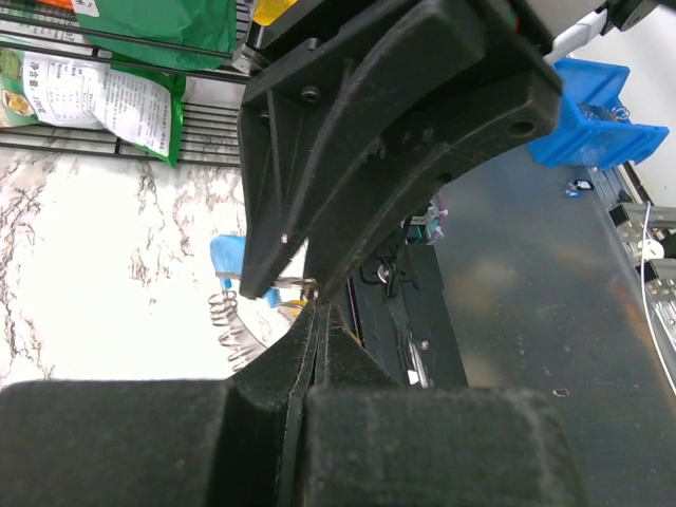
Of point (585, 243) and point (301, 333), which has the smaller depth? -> Point (301, 333), I think.
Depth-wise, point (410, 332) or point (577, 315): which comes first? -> Point (410, 332) is in front.
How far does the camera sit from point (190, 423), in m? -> I'd estimate 0.032 m.
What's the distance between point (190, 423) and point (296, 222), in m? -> Estimated: 0.114 m.
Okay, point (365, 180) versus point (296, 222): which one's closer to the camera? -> Point (296, 222) is nearer.
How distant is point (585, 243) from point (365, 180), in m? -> It's about 0.641 m.
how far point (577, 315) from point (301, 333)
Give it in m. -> Looks like 0.605 m.
